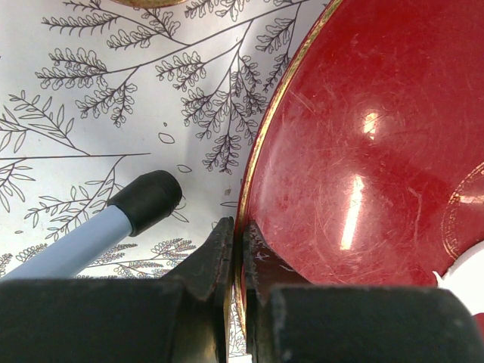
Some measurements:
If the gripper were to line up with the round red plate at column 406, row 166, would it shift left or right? Right.
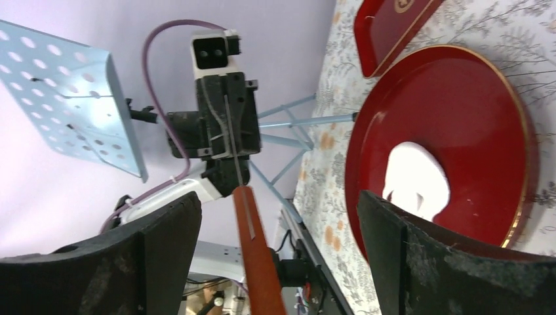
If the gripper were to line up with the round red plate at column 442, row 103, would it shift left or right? Right.
